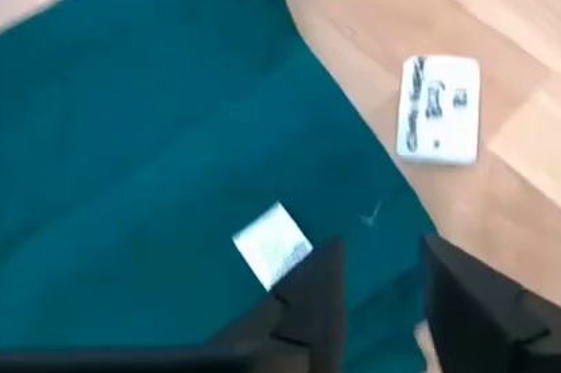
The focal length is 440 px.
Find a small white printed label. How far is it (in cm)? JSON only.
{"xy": [440, 109], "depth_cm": 19.7}
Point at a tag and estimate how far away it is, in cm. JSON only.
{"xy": [273, 243], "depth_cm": 19.3}
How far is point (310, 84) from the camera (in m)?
0.21
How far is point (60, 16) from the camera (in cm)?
24.8
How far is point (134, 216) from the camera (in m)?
0.21
